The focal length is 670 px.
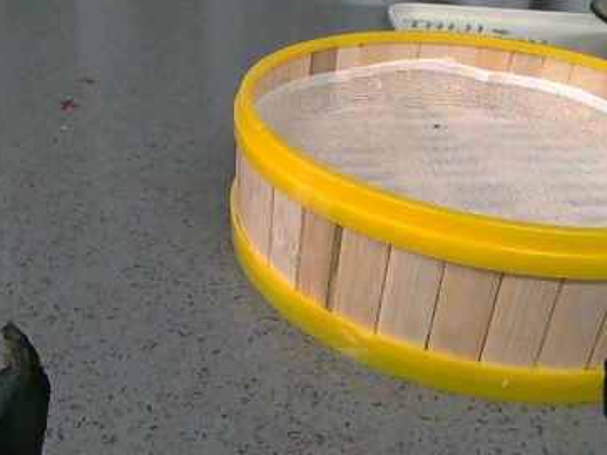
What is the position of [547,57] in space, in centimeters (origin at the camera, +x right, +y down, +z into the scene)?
(13.1, -9.1, 36.8)

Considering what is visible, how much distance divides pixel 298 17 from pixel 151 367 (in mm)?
535

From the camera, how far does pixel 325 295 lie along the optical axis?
0.775 ft

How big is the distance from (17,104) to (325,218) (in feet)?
0.957

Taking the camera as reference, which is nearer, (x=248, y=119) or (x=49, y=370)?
(x=49, y=370)

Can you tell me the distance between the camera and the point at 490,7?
72.2cm

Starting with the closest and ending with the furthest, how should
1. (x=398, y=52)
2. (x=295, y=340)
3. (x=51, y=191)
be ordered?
(x=295, y=340)
(x=51, y=191)
(x=398, y=52)

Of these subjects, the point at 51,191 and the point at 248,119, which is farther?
the point at 51,191

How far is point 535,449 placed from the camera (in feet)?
0.688

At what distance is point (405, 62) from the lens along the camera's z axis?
380 mm

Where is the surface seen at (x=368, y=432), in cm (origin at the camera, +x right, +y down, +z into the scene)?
(2.0, 6.4, 21.0)

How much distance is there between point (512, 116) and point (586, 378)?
7.40 inches

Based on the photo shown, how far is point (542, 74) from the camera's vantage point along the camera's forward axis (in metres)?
0.373

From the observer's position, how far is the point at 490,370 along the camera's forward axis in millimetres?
219

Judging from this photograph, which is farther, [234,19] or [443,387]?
[234,19]

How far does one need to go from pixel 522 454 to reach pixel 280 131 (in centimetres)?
17.4

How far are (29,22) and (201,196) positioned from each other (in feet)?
1.243

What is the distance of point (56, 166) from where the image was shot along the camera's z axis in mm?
351

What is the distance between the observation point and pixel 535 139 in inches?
13.89

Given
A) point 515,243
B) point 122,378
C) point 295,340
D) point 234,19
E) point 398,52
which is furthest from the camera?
point 234,19

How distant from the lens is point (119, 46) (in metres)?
0.555

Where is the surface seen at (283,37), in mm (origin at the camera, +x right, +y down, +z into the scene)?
(-19, -174, 616)

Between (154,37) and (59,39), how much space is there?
0.082 meters
